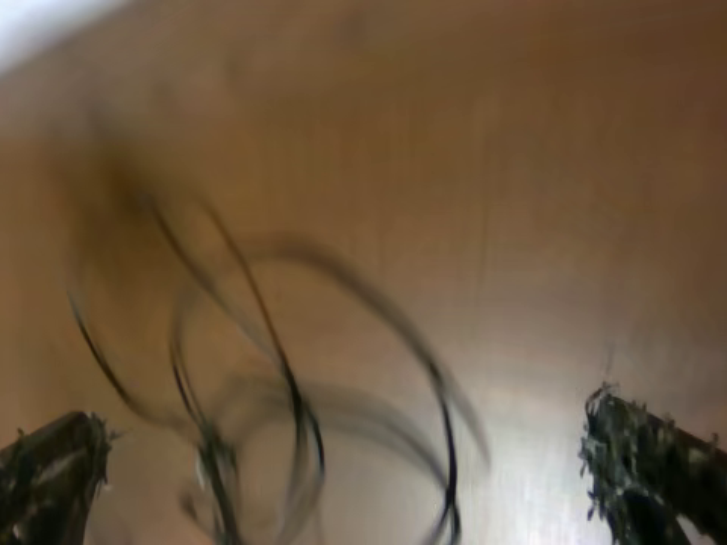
Estimate, in the real 3D scene, the distance from point (520,265) to point (190,468). Tell me briefly. Answer: Straight-line distance, point (520,265) to point (190,468): 36.5 centimetres.
Point (452,255) or point (203,329): which one is farther away from the camera? Use a full sentence. Answer: Comparing point (203,329) and point (452,255), the more distant object is point (203,329).
What's the distance from my viewpoint to point (253,427)? Use a full sentence. Answer: From the lens, point (253,427) is about 40.8 centimetres away.
Range to point (190,468)? Use a full sentence. Answer: The camera is separated from point (190,468) by 46.1 centimetres.
